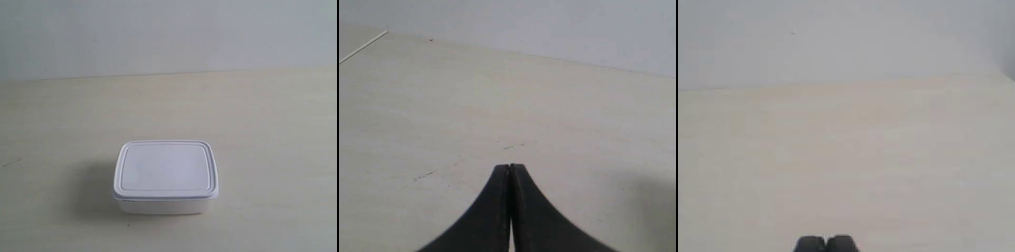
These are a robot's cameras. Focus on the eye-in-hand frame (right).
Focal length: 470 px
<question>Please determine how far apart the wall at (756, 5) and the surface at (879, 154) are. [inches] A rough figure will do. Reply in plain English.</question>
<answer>Between the wall at (756, 5) and the surface at (879, 154), the distance is 11 inches.</answer>
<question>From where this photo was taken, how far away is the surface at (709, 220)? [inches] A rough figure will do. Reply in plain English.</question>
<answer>The camera depth at the surface at (709, 220) is 17 inches.</answer>
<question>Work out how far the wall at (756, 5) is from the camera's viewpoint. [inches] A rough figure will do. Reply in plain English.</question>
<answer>The depth of the wall at (756, 5) is 25 inches.</answer>
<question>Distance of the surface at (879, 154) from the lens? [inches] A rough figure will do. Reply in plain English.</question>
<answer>The camera sees the surface at (879, 154) at a depth of 21 inches.</answer>
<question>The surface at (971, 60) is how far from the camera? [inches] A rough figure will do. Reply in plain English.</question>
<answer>Measured from the camera, the surface at (971, 60) is 29 inches away.</answer>
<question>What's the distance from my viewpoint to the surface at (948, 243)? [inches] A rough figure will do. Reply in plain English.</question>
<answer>Looking through the camera, the surface at (948, 243) is about 16 inches away.</answer>
